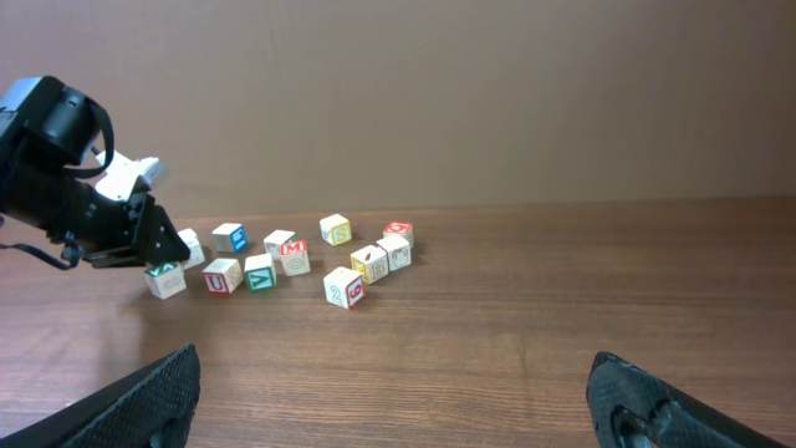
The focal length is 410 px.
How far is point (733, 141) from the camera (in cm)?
55.1
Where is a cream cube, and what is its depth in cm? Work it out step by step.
Position in the image: (343, 285)
Opposite edges: (323, 281), (364, 294)
Apparent size = √((364 - 323)² + (294 - 281)²) = 43 px
Physical size ≈ 4.6 cm
Distance from the camera = focal length × physical size / apparent size = 410 × 4.6 / 43 = 43.9 cm
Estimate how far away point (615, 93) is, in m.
0.54
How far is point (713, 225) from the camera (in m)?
0.51
